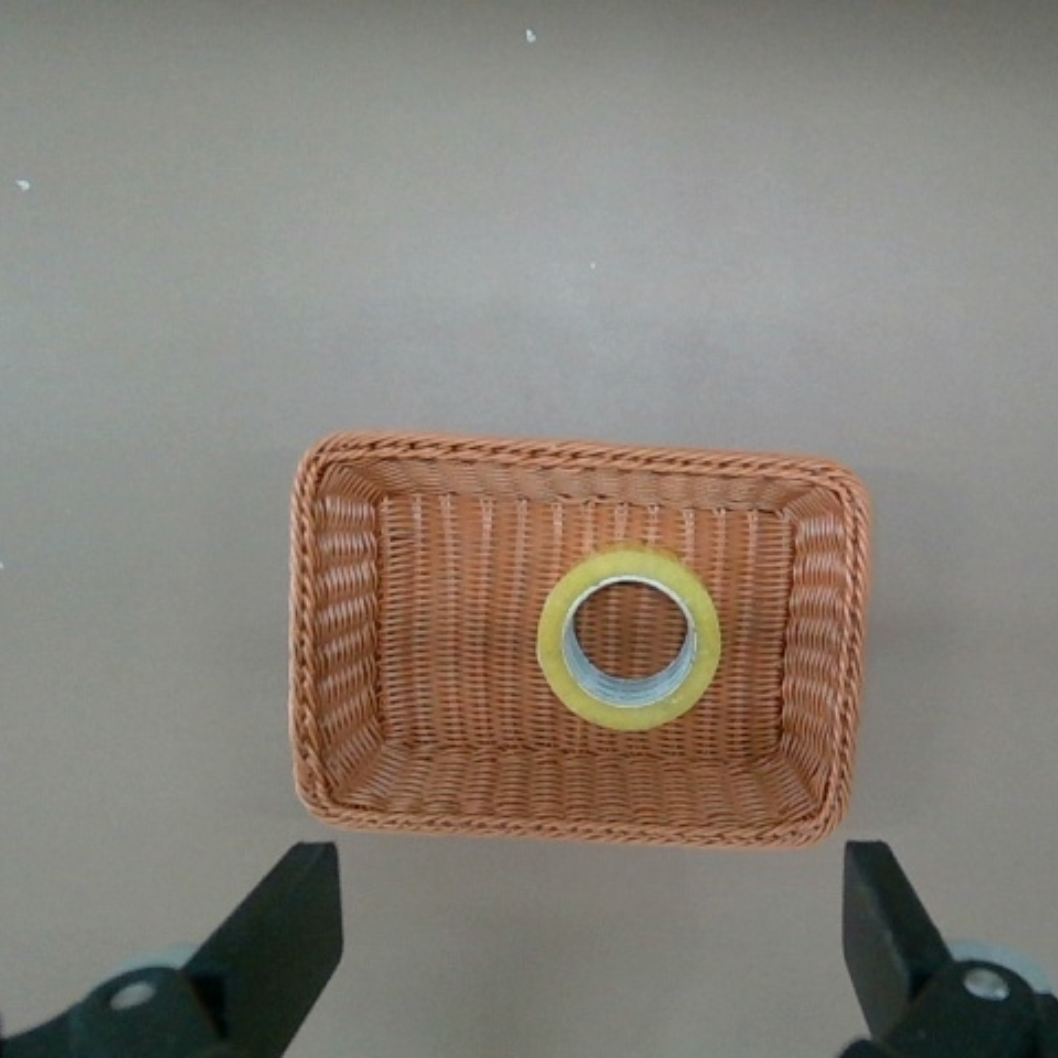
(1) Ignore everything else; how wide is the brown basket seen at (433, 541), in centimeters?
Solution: Around 23.6 cm across.
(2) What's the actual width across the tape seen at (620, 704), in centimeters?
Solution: About 10.9 cm across.
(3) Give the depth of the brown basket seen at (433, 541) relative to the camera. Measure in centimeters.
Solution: Looks like 55.7 cm.
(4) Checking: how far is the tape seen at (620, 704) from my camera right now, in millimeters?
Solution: Depth: 524 mm.
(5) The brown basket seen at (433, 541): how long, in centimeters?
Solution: around 33.7 cm
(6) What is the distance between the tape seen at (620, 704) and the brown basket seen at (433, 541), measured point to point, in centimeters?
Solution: About 16.2 cm, straight-line.
